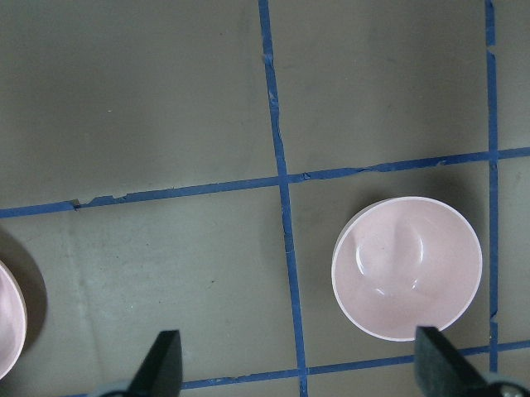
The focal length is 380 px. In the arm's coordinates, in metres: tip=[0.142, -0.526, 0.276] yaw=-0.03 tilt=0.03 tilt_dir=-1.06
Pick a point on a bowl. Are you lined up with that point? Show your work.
Bowl: pixel (407, 265)
Spot straight below the gripper: (275, 222)
Gap right in the image ≈ 0.154 m
Gap up in the image ≈ -0.054 m
Image right, in the arm's axes = (cos(yaw), sin(yaw)) = (cos(-0.03), sin(-0.03)) = (1.000, -0.030)
Image up, in the arm's axes = (-sin(yaw), cos(yaw)) = (0.030, 1.000)
Move = gap right × image right + gap up × image up = 0.154 × (1.000, -0.030) + (-0.054) × (0.030, 1.000) = (0.152, -0.059) m
Goal = tip + move = (0.142, -0.526) + (0.152, -0.059) = (0.294, -0.585) m
Length of the move = √(0.152² + (-0.059)²) = 0.163 m
Lined up (within 0.02 m)? 0.163 ≥ 0.02, so no
